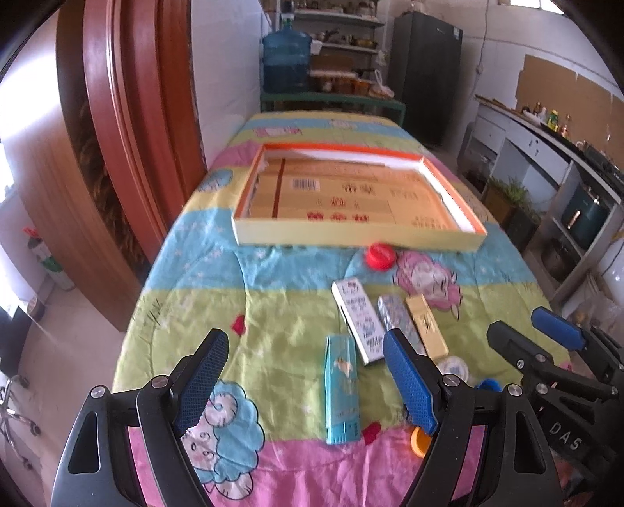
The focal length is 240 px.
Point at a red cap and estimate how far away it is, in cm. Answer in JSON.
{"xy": [379, 255], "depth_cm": 23.2}
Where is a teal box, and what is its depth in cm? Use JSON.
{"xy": [342, 390], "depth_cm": 14.8}
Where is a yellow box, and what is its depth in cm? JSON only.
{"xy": [425, 324], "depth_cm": 17.5}
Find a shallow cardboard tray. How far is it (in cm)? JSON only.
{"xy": [351, 238], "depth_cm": 24.4}
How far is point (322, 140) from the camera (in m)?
0.488
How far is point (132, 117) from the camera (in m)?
0.210
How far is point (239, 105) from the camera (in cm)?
57.9
